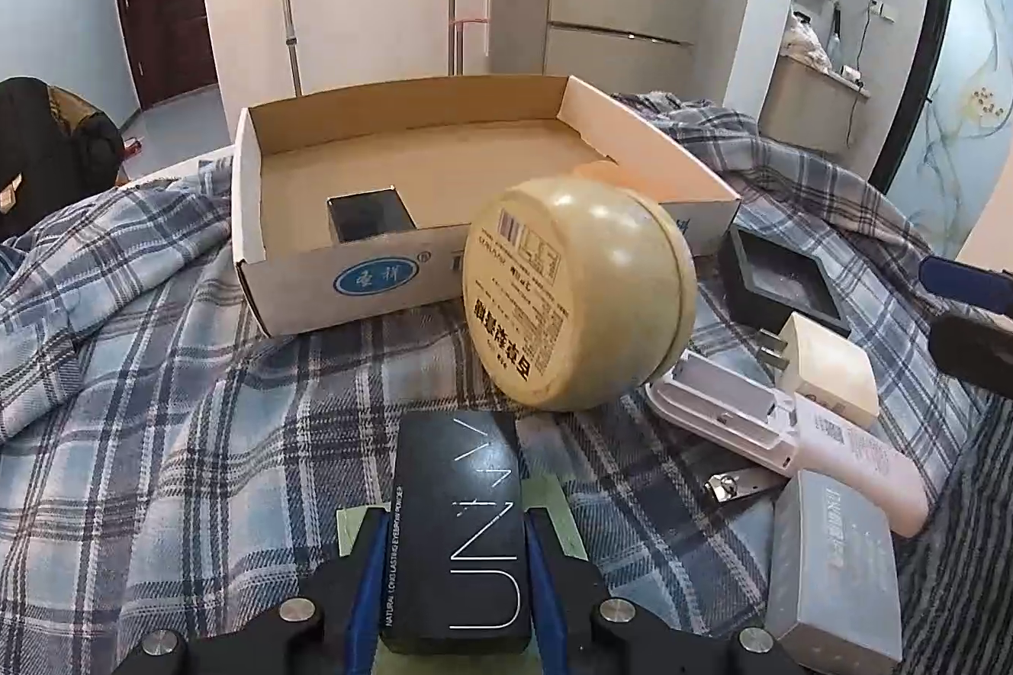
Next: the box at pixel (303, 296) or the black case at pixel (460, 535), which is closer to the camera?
Of the black case at pixel (460, 535) and the box at pixel (303, 296), the one nearer the lens is the black case.
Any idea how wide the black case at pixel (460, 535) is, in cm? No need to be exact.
The real width of the black case at pixel (460, 535) is roughly 3 cm.
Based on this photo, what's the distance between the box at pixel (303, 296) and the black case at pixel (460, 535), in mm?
The 3D distance between the box at pixel (303, 296) and the black case at pixel (460, 535) comes to 104 mm.
